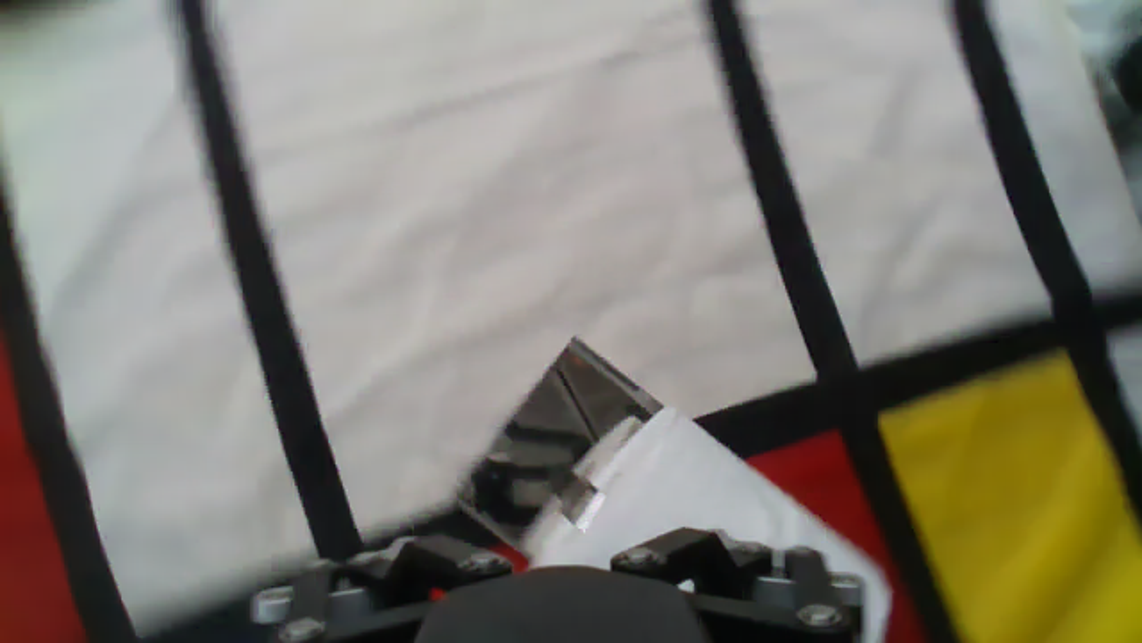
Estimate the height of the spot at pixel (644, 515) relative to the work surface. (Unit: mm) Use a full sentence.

The spot at pixel (644, 515) is 102 mm above the work surface.

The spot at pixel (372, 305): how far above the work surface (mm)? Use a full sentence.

Relative to the work surface, the height of the spot at pixel (372, 305) is 0 mm.

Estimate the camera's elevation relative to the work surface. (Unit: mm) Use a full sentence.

The lens's height over the work surface is 409 mm.

